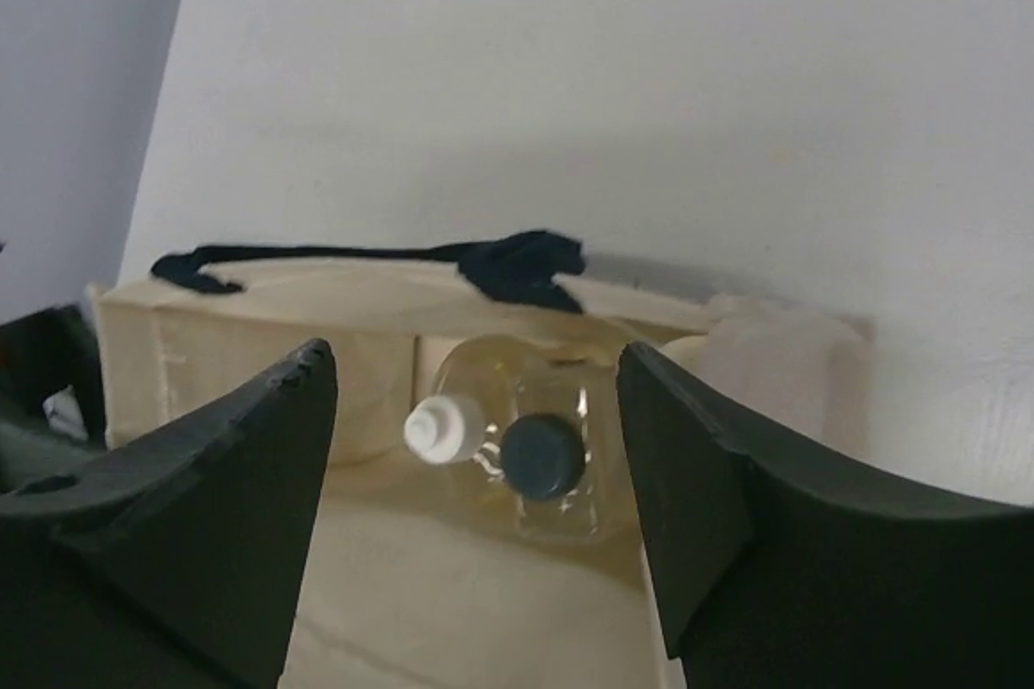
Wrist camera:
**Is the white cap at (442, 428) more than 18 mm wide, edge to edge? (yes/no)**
Yes

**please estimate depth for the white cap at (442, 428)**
About 30.5 cm

